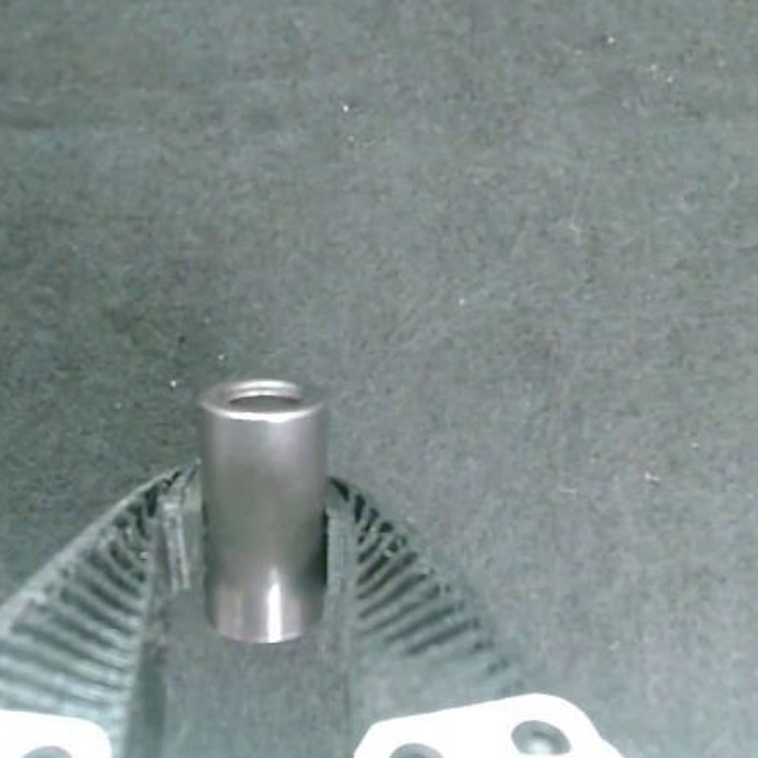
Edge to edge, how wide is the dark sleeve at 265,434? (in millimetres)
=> Roughly 17 mm
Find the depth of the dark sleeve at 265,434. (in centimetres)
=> Roughly 10.7 cm
